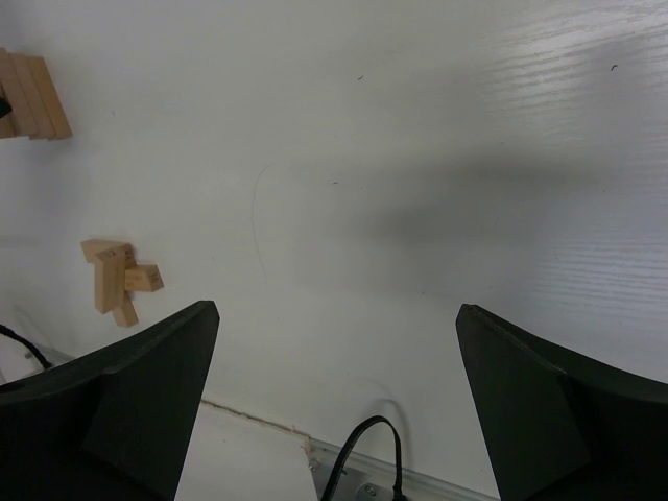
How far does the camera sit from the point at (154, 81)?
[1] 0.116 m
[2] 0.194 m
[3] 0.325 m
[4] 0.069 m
3
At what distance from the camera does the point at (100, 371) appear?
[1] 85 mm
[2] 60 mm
1
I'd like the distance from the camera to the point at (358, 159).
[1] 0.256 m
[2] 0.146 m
1
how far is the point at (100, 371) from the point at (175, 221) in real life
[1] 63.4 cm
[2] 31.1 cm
2
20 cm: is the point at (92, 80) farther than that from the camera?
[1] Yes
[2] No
1
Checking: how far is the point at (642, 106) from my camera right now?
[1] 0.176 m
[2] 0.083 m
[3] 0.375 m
1
